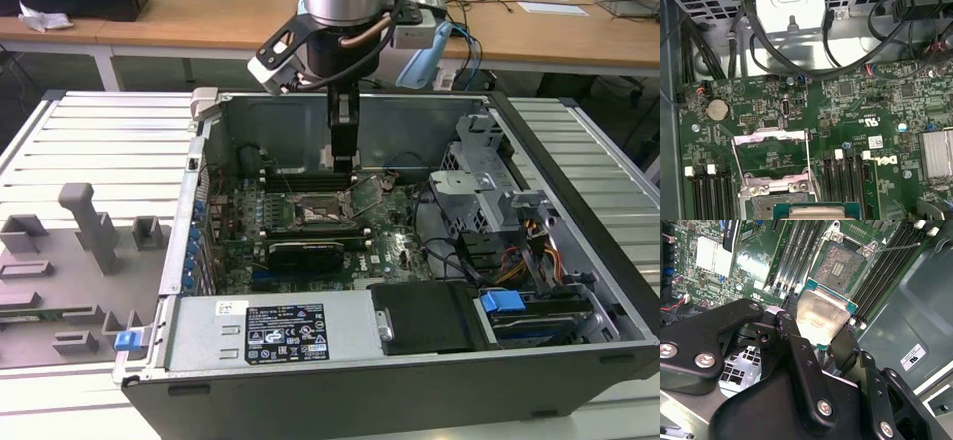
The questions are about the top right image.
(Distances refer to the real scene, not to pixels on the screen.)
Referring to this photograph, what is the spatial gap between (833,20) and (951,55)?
0.117 m

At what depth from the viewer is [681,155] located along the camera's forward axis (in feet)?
0.925

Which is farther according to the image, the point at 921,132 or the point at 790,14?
the point at 921,132

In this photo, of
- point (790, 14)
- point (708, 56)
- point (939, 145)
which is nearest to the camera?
point (790, 14)

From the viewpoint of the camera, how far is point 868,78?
0.292 m

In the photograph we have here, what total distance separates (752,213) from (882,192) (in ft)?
0.401

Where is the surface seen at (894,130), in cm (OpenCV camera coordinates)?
(8.2, 2.0, 28.6)

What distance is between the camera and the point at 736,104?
0.945 ft

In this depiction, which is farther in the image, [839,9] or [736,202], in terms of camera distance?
[839,9]

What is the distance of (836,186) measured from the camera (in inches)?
10.91

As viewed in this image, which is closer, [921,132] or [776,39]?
[921,132]

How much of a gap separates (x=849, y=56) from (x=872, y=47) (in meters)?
0.025

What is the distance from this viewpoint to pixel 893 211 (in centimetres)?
27.7

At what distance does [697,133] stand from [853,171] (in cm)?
15.1

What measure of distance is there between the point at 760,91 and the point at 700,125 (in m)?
0.066

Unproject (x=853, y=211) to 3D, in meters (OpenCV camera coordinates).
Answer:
(0.025, 0.053, 0.156)

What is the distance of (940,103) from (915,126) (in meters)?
0.032

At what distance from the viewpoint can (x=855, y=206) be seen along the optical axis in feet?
0.518

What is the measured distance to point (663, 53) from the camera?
0.274 meters

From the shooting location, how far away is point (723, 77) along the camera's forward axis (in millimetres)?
302

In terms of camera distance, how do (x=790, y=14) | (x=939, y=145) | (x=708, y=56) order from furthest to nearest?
(x=708, y=56) → (x=939, y=145) → (x=790, y=14)

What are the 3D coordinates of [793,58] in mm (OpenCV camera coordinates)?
(-13, -51, 307)

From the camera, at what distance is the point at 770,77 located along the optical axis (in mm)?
290
